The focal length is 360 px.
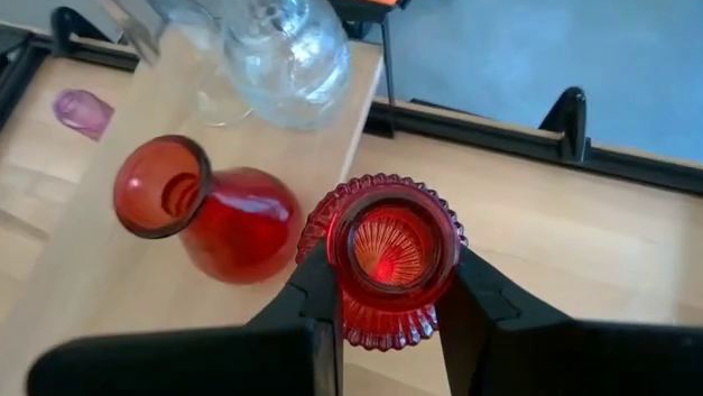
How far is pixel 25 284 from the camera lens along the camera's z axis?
253mm

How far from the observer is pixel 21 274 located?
0.42 metres

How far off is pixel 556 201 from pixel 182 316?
342 millimetres

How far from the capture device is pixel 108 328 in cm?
23.6

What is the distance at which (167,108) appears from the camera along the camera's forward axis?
0.28 meters

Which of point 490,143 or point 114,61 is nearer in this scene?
point 490,143

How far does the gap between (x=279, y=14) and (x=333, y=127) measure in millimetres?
95

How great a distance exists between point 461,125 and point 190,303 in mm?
299

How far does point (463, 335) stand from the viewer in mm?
74

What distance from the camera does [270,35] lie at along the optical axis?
0.17 meters

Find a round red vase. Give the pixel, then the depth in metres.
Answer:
(233, 223), 0.162 metres

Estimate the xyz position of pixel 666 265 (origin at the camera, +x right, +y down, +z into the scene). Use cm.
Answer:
(28.4, 6.1, 32.7)

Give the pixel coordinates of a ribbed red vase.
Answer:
(382, 252)

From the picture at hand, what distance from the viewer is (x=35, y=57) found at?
505 millimetres

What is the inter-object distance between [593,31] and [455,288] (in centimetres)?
160.2

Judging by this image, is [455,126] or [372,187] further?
[455,126]

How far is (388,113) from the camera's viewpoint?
39.1cm

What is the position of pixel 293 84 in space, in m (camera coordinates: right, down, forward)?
(-0.032, -0.062, 0.197)

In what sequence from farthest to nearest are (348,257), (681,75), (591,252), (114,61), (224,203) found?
(681,75), (114,61), (591,252), (224,203), (348,257)
